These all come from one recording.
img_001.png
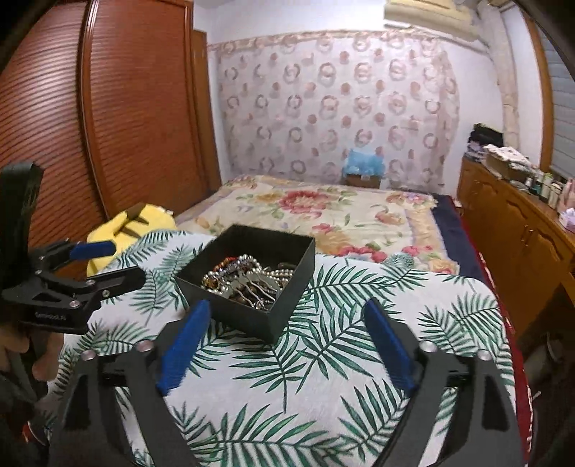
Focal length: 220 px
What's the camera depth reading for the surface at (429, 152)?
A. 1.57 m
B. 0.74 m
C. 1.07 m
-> A.
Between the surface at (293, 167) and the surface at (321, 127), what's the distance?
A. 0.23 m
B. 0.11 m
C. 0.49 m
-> C.
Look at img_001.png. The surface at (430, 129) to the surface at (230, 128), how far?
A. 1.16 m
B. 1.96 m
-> B.
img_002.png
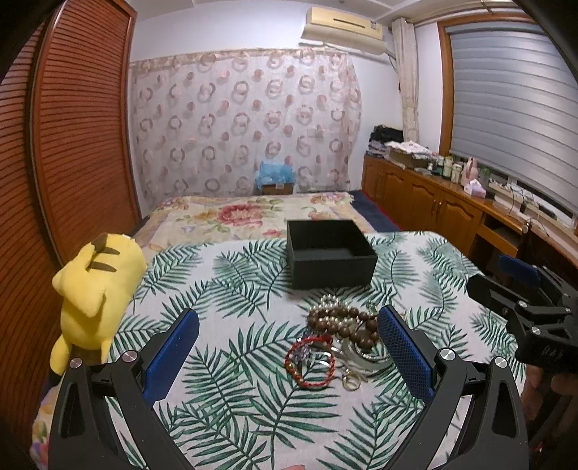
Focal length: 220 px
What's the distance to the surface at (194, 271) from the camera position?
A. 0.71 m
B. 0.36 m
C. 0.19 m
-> B.
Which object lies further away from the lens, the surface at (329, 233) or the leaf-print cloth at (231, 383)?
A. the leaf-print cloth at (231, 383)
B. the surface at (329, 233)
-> B.
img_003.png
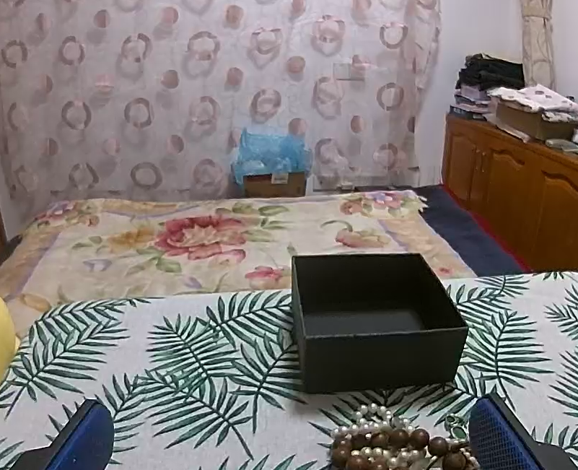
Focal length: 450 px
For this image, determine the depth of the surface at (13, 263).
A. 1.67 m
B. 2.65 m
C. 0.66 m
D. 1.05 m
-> D.
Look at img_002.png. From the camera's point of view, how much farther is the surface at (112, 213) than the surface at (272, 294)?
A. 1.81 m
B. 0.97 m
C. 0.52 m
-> C.
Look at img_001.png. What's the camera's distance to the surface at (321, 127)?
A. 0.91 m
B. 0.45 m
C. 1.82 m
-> C.
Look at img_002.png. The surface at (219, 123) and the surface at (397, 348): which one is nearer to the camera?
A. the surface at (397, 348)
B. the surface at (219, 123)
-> A.
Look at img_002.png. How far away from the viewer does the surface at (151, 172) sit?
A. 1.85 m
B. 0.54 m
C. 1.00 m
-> A.
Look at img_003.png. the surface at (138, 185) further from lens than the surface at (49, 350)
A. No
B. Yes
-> B.
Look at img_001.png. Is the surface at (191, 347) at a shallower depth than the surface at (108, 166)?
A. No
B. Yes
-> B.
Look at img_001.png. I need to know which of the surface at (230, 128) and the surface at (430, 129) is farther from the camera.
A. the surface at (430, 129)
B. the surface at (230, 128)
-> B.
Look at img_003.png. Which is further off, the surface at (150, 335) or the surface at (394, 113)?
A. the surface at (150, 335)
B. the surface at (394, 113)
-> B.
